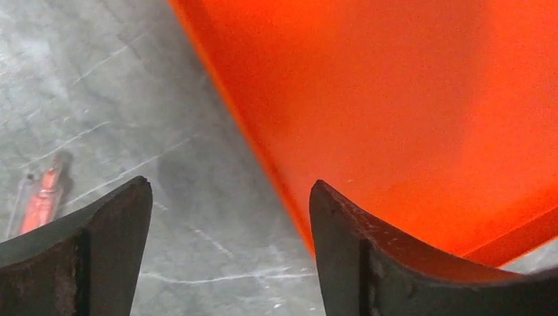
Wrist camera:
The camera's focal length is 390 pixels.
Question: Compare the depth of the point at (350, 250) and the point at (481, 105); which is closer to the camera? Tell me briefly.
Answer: The point at (350, 250) is in front.

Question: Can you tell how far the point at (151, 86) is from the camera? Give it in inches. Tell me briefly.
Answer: Depth: 5.5 in.

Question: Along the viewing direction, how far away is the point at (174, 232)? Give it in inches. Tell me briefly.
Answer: About 6.9 in from the camera.

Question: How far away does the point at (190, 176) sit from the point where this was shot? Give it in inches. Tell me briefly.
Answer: 6.5 in or so.

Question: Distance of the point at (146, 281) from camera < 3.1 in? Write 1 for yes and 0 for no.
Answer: 0

